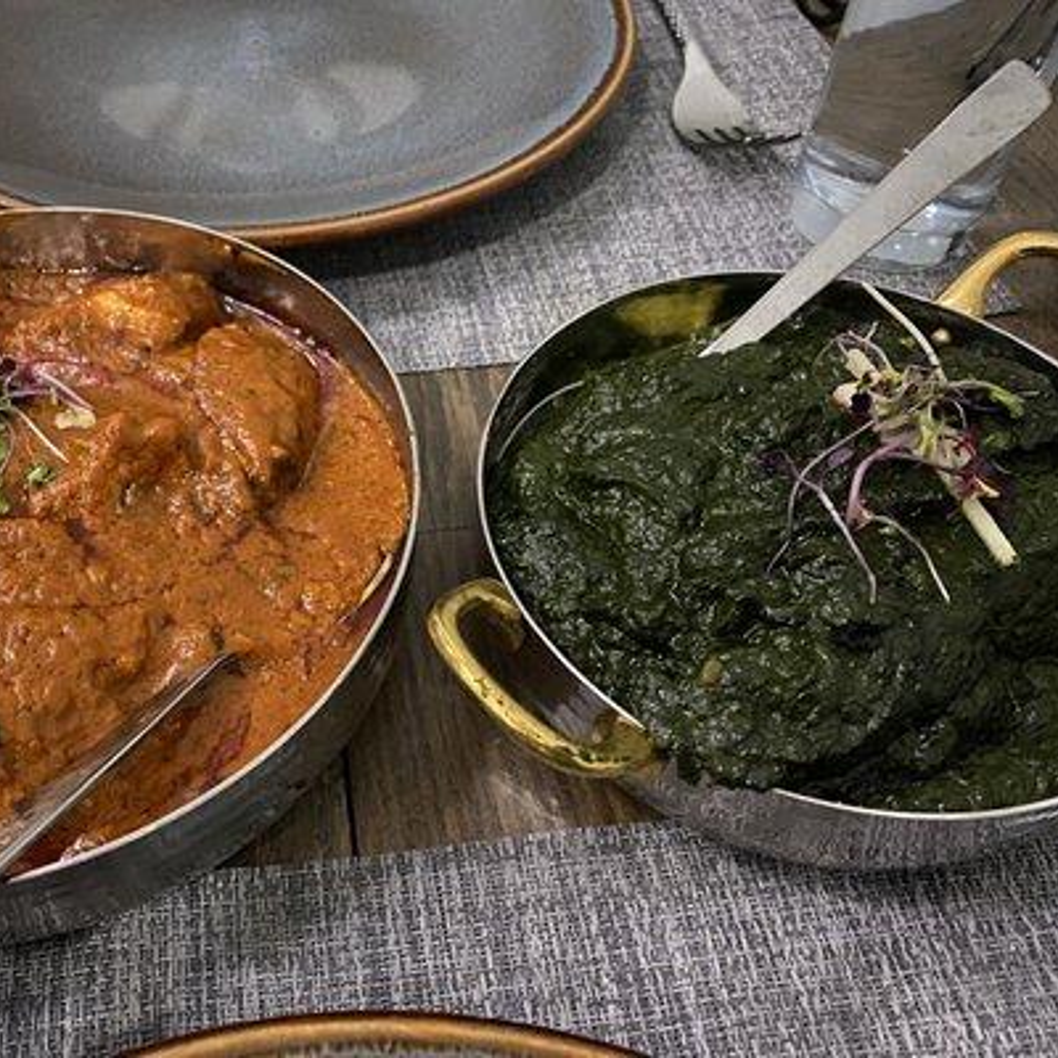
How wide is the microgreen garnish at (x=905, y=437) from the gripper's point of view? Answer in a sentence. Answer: The width of the microgreen garnish at (x=905, y=437) is 0.060 m.
